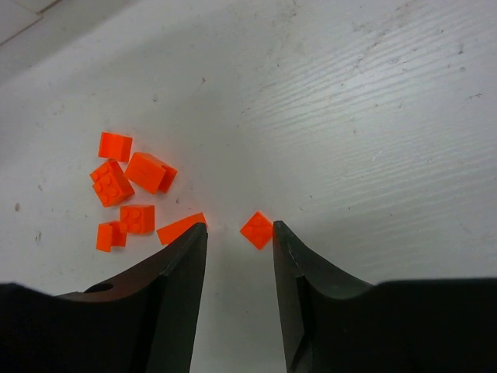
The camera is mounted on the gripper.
### If a printer prints this photo starting from its top edge, which of the small orange lego located at 147,171 or the small smooth orange brick located at 258,229 gets printed first?
the small orange lego

### Seen from the camera, does reaching the small orange lego located at 147,171 from its right put the hand between the small smooth orange brick located at 258,229 and the small orange lego located at 147,171?
yes

### Does moving the small orange lego located at 147,171 a short way to the right in the image take it farther from the small smooth orange brick located at 258,229?
no

